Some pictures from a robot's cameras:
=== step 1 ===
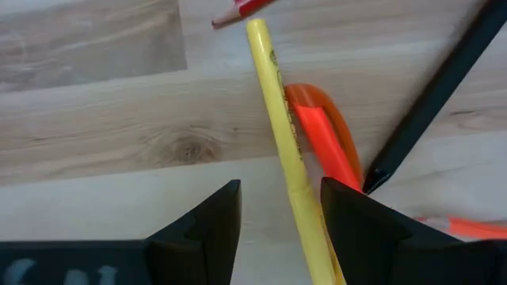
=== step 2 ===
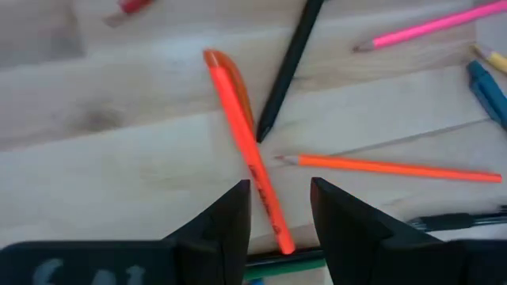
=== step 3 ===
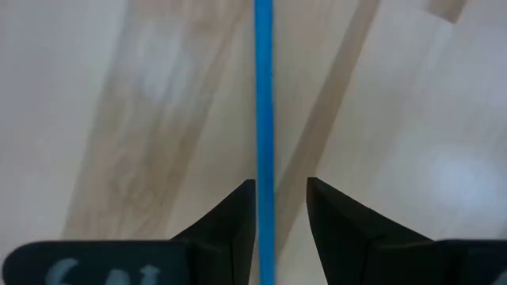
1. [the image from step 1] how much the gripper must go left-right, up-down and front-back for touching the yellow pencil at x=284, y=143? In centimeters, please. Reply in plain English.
The move is 0.2 centimetres right, 1.8 centimetres up and 1.0 centimetres forward.
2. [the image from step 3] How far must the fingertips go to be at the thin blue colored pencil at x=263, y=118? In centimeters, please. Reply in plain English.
3.2 centimetres from the fingertips.
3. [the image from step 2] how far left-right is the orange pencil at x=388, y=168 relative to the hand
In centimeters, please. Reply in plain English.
Maybe 8.0 centimetres right.
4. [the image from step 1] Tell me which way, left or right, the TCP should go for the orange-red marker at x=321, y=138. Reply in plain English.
Right, no doubt.
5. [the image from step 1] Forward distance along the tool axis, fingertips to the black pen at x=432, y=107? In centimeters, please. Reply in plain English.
Estimated 1.5 centimetres.
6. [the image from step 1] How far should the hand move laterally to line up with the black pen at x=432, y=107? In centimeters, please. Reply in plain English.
Looks like 6.8 centimetres right.
